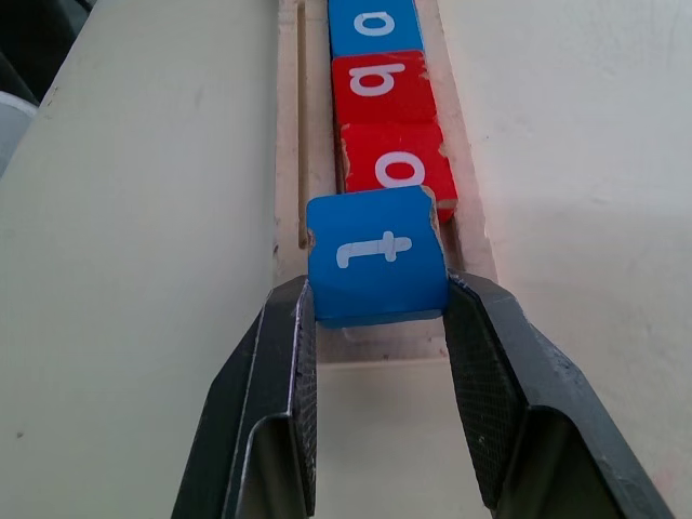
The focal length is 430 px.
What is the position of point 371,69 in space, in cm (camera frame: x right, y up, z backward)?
(1.0, 6.2, -13.8)

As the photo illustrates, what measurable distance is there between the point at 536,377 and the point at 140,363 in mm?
97

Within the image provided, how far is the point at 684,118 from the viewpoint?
14.5cm

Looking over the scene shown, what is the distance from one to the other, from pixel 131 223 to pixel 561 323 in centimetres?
13.0

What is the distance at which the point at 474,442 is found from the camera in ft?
0.245

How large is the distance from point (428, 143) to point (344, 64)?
42mm

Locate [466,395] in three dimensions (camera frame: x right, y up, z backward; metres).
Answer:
(0.023, -0.025, -0.079)

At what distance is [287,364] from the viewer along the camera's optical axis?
0.214 feet

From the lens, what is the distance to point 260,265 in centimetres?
12.2

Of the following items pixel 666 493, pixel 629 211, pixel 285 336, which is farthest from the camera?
pixel 629 211

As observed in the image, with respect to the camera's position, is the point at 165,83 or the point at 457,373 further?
the point at 165,83

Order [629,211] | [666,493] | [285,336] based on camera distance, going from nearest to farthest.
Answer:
[285,336] → [666,493] → [629,211]

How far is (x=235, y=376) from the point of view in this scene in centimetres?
6.5

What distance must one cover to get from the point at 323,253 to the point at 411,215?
0.022 m

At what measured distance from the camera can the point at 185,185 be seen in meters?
0.136

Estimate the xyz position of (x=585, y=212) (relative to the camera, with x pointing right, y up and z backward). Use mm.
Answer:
(75, 15, -129)

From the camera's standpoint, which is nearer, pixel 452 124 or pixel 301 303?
pixel 301 303

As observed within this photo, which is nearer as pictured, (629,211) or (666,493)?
(666,493)

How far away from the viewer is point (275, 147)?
0.461ft

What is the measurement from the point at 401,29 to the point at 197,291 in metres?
0.111

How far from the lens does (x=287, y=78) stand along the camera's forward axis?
0.483 feet

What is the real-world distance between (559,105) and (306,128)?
90mm

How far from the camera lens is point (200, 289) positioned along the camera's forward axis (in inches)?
4.75
